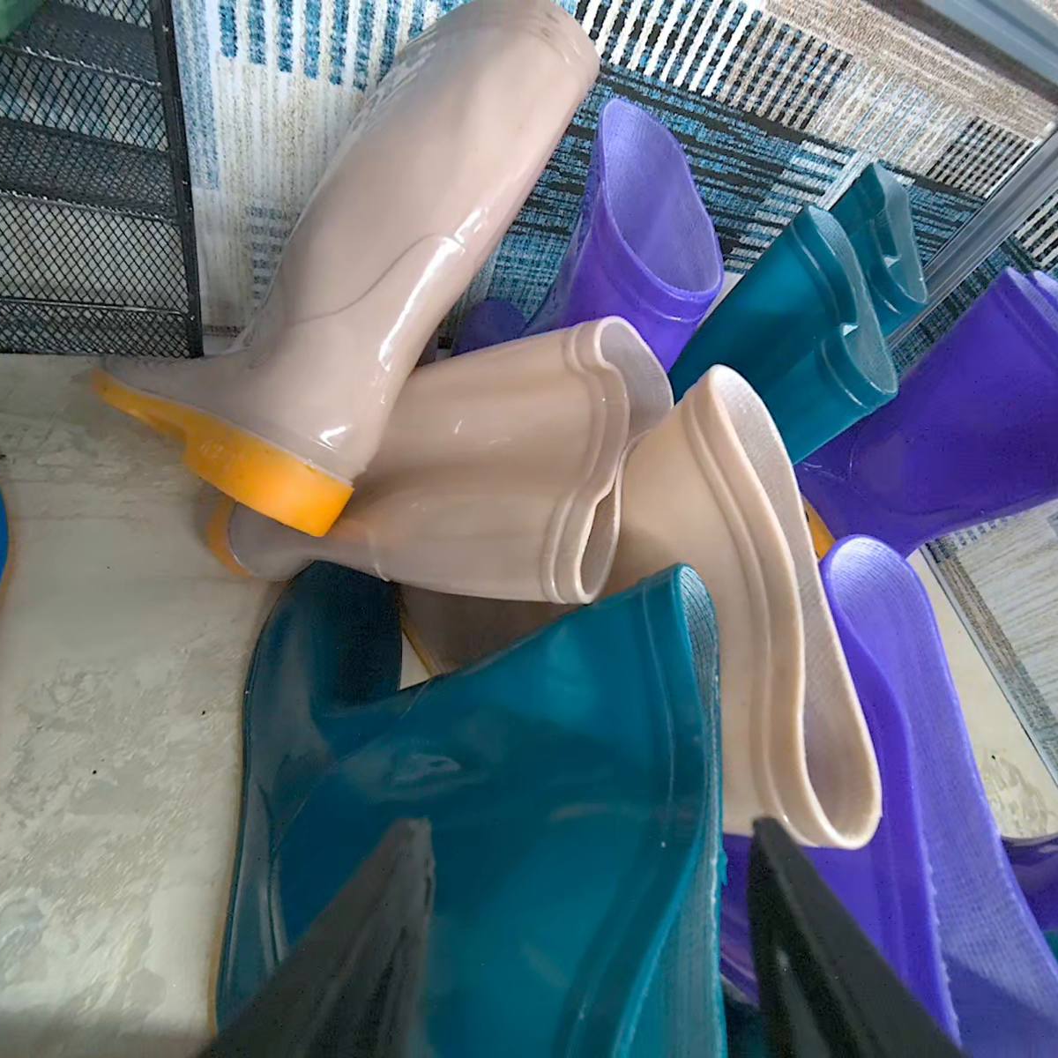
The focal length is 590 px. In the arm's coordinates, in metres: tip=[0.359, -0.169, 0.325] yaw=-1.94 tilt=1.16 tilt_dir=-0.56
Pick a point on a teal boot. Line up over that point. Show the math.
Teal boot: at (488, 779)
Going straight down, the gripper lands at: (367, 950)
Offset right in the picture ≈ 0.017 m
Offset up in the picture ≈ 0.045 m
Picture right, in the arm's axes = (cos(yaw), sin(yaw)) = (cos(-1.94), sin(-1.94)) = (-0.361, -0.933)
Picture up, in the arm's axes = (-sin(yaw), cos(yaw)) = (0.933, -0.361)
Move = offset right * picture right + offset up * picture up = 0.017 * (-0.361, -0.933) + 0.045 * (0.933, -0.361) = (0.036, -0.032) m
Goal = tip + move = (0.359, -0.169) + (0.036, -0.032) = (0.395, -0.201) m
Distance to move = sqrt(0.036^2 + (-0.032)^2) = 0.048 m
Lined up to begin with (within 0.02 m)? 0.048 >= 0.02, so no
